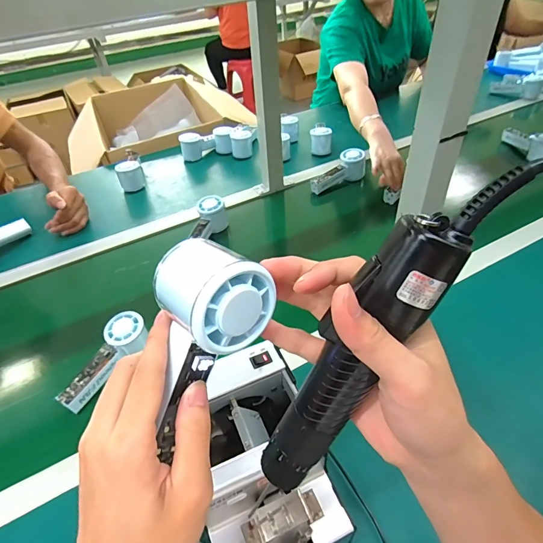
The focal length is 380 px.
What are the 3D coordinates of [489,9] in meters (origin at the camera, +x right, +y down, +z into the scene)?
(0.197, -0.237, 0.341)

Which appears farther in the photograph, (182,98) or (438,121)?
(182,98)

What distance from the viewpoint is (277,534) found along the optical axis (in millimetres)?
320

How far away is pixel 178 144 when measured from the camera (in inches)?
41.20

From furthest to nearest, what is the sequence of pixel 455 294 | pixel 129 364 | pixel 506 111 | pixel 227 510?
pixel 506 111
pixel 455 294
pixel 227 510
pixel 129 364

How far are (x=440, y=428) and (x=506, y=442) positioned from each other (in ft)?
1.197

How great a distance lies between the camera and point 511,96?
1.224 metres

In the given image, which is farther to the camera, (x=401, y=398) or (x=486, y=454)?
(x=486, y=454)

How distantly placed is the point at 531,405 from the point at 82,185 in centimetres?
104.0

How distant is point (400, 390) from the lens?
181 mm

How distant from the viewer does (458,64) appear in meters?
0.364

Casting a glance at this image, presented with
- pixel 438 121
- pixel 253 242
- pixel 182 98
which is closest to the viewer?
pixel 438 121

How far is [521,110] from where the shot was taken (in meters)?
1.244

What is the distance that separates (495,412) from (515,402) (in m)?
0.026

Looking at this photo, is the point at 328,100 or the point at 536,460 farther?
the point at 328,100

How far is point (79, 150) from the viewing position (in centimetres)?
128.7

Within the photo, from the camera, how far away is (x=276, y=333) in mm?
254

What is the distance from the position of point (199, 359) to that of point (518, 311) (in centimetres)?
40.4

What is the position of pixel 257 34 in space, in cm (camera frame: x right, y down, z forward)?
(-2.6, -43.4, 69.0)

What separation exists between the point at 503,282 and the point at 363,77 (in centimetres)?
79.4

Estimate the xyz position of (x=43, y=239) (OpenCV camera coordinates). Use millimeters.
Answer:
(-502, -70, 829)

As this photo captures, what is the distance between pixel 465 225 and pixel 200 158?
37.89 inches

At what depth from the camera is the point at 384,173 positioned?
0.838 metres
